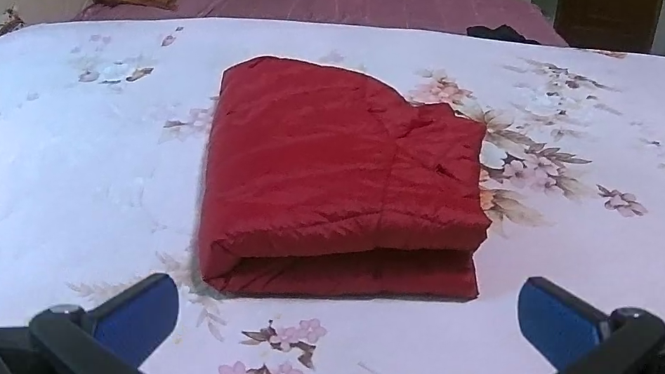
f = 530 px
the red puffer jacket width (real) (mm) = 221
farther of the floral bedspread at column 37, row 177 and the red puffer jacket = floral bedspread
